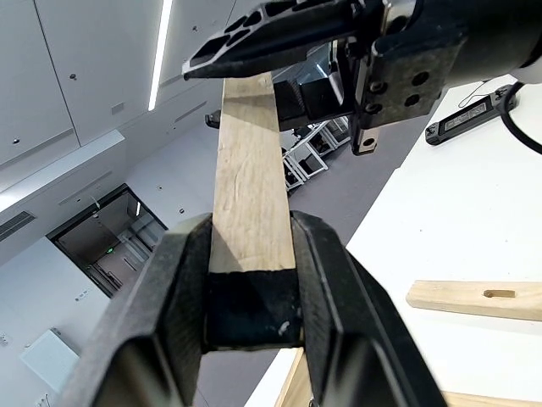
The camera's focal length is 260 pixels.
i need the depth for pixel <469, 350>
about 11.7 in
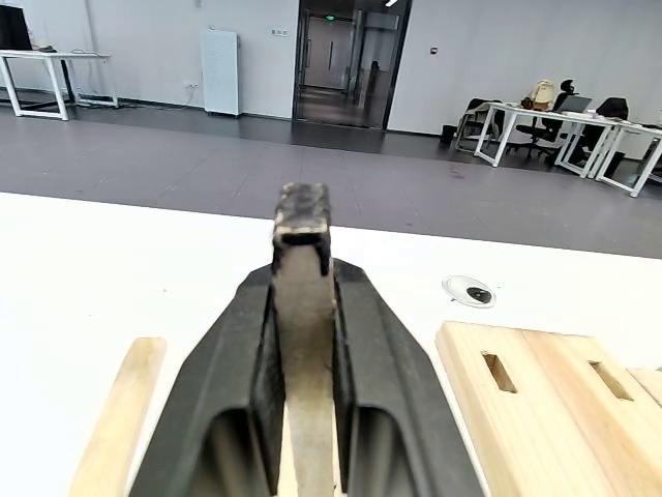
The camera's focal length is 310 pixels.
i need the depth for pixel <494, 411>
about 8.2 in
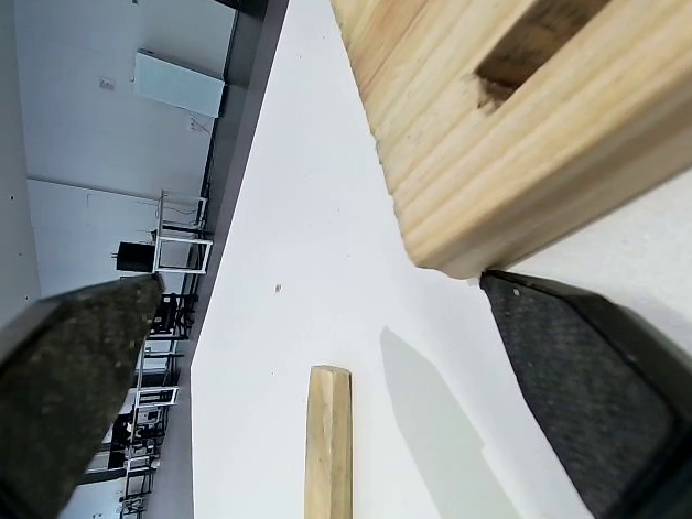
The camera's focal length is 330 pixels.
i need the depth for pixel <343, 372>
about 5.9 in
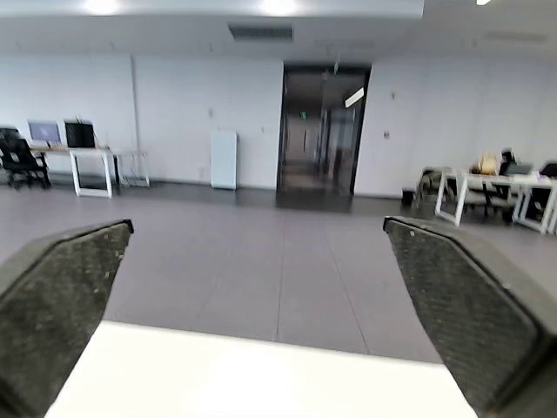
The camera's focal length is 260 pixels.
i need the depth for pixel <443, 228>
about 2.9 in
